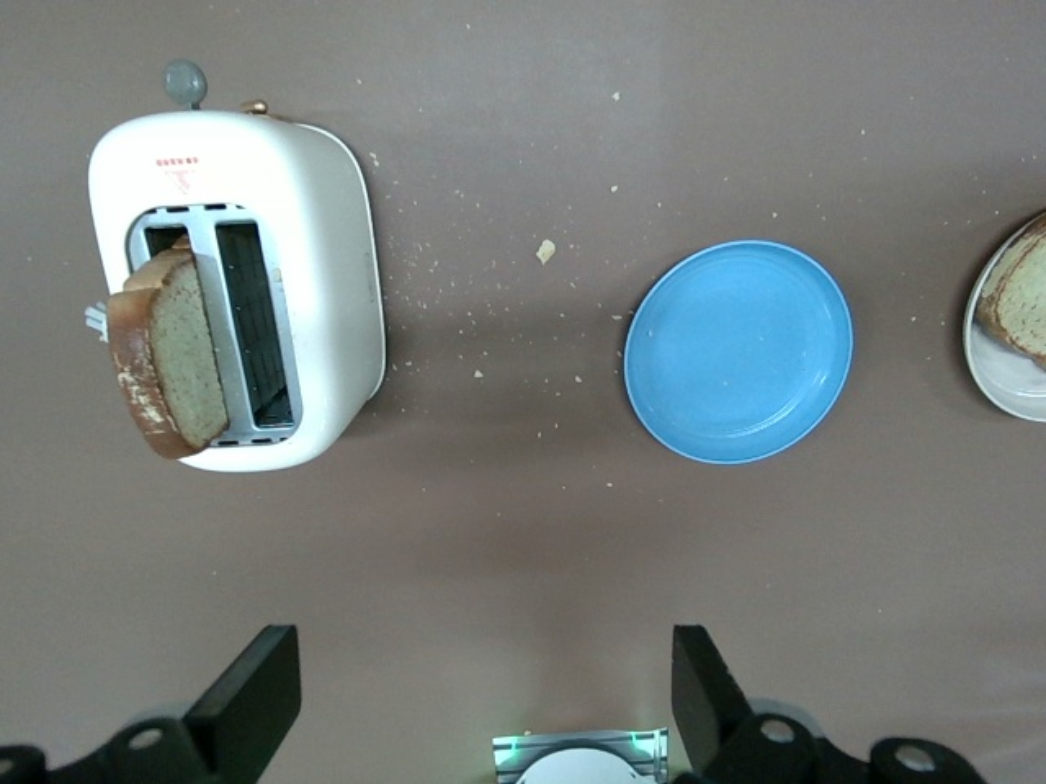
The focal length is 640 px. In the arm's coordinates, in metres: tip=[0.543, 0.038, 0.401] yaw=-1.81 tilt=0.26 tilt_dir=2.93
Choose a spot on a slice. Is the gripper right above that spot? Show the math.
Slice: at (160, 343)
Going straight down, the gripper lands at: (511, 310)
Error right in the picture ≈ -0.180 m
Error up in the picture ≈ 0.034 m, after correcting for the viewing angle (in raw pixels, the point is below the landing spot)
Picture right, in the arm's axes = (cos(yaw), sin(yaw)) = (cos(-1.81), sin(-1.81)) = (-0.237, -0.972)
Picture up, in the arm's axes = (-sin(yaw), cos(yaw)) = (0.972, -0.237)
Move = error right * picture right + error up * picture up = -0.180 * (-0.237, -0.972) + 0.034 * (0.972, -0.237) = (0.076, 0.167) m
New position = tip + move = (0.543, 0.038) + (0.076, 0.167) = (0.619, 0.205) m
Distance to move = sqrt(0.076^2 + 0.167^2) = 0.183 m
Lined up (within 0.02 m)? 0.183 >= 0.02, so no
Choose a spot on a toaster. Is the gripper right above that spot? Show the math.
Toaster: at (263, 191)
Going straight down, the gripper lands at: (511, 310)
Error right in the picture ≈ -0.137 m
Error up in the picture ≈ 0.107 m
Picture right, in the arm's axes = (cos(yaw), sin(yaw)) = (cos(-1.81), sin(-1.81)) = (-0.237, -0.972)
Picture up, in the arm's axes = (-sin(yaw), cos(yaw)) = (0.972, -0.237)
Move = error right * picture right + error up * picture up = -0.137 * (-0.237, -0.972) + 0.107 * (0.972, -0.237) = (0.136, 0.108) m
New position = tip + move = (0.543, 0.038) + (0.136, 0.108) = (0.679, 0.146) m
Distance to move = sqrt(0.136^2 + 0.108^2) = 0.174 m
Lined up (within 0.02 m)? 0.174 >= 0.02, so no
